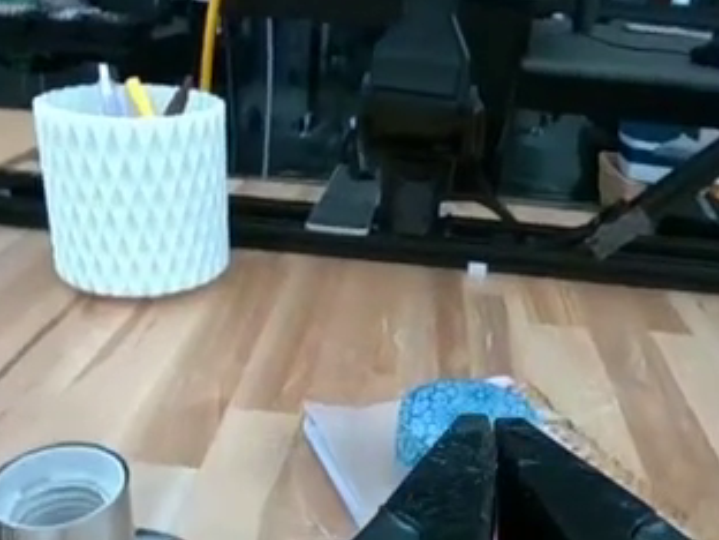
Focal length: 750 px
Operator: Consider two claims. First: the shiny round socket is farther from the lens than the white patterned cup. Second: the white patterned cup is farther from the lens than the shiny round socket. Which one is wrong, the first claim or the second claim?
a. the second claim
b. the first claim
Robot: b
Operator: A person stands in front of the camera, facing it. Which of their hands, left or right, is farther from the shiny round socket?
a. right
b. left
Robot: b
